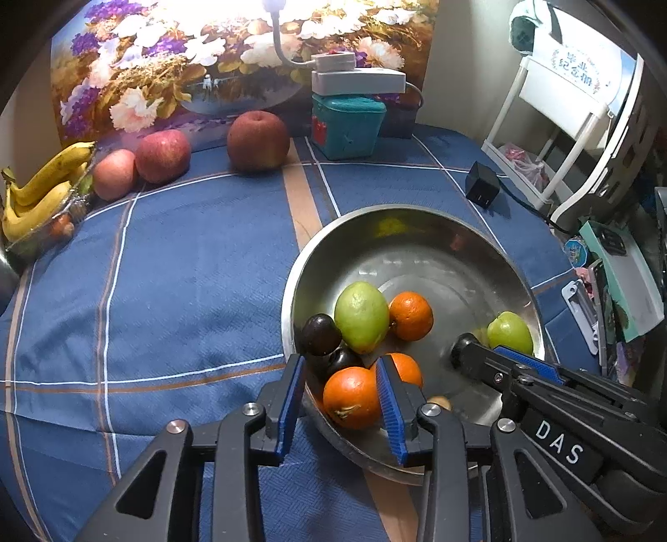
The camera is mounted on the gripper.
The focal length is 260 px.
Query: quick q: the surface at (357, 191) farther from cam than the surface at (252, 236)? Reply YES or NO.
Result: YES.
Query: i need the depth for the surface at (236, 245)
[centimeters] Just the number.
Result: 21.4
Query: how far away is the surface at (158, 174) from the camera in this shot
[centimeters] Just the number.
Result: 23.1
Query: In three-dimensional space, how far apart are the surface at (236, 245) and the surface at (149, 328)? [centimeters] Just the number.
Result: 10.7
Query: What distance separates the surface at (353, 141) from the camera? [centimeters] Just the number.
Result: 28.4
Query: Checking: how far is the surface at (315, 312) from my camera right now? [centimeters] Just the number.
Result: 18.6
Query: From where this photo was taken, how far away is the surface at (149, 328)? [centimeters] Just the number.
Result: 16.7
